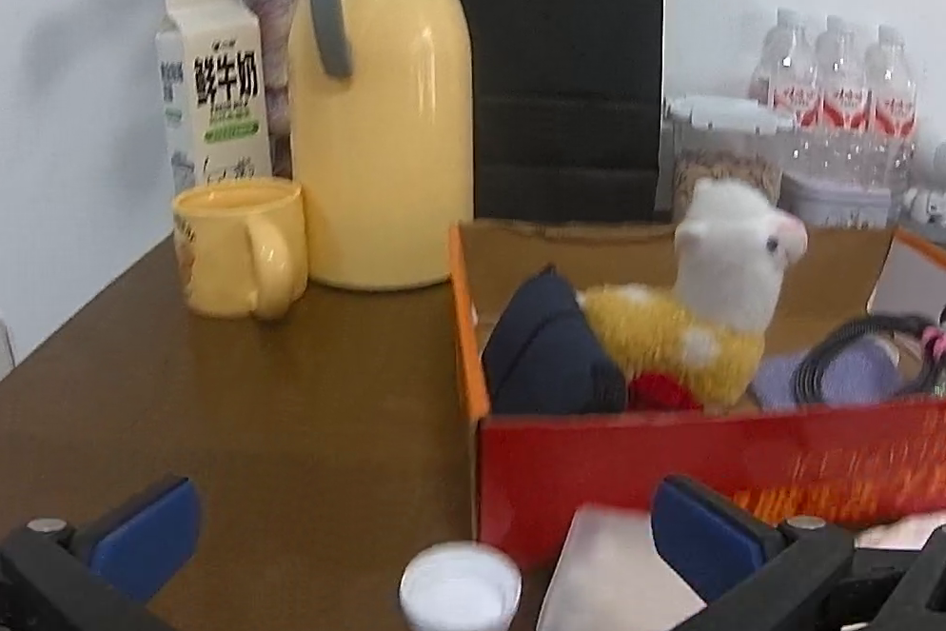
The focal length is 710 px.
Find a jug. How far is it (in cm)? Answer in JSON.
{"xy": [382, 102], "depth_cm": 47.1}
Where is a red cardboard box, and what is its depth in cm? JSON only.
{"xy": [873, 463], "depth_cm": 23.7}
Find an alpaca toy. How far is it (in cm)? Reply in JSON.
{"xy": [699, 334], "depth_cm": 33.2}
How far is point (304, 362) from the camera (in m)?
0.421
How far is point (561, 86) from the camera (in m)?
0.594
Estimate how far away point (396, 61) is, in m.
0.463
